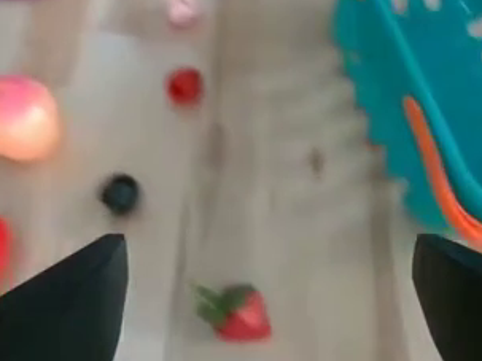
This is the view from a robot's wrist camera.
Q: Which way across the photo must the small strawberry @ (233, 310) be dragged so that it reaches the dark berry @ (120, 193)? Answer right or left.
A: left
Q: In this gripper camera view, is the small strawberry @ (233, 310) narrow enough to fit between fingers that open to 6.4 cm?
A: yep
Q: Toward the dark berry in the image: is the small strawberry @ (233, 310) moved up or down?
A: up
